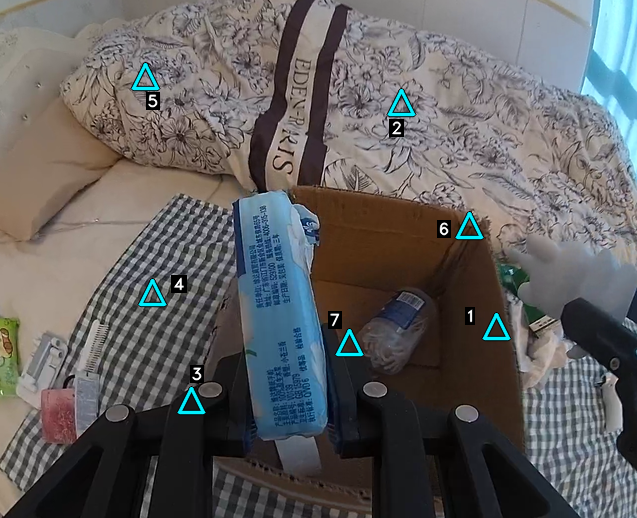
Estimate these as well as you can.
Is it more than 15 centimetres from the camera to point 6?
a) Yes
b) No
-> a) Yes
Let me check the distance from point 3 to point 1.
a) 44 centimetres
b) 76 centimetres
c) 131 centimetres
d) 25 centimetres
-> d) 25 centimetres
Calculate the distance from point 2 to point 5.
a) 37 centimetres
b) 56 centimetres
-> b) 56 centimetres
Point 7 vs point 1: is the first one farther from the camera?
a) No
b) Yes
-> b) Yes
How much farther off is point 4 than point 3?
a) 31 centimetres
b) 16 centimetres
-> a) 31 centimetres
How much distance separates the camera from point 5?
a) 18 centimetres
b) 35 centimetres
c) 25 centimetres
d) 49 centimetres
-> d) 49 centimetres
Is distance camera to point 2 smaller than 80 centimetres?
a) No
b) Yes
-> b) Yes
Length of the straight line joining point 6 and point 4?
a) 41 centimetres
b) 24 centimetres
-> a) 41 centimetres
